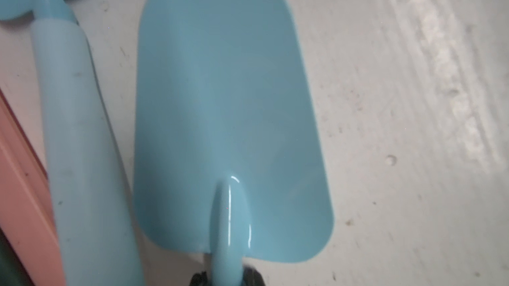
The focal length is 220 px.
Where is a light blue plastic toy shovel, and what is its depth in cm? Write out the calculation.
Pixel: (231, 196)
Edge pixels: (134, 172), (317, 136)
Size in pixels = sqrt((317 - 134)^2 + (172 - 136)^2) = 187 px
Physical size ≈ 7.4 cm
Distance from the camera = focal length * physical size / size in pixels = 220 * 7.4 / 187 = 8.7 cm
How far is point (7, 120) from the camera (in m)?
0.104
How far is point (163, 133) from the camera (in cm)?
8.9
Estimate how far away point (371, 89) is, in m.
0.072
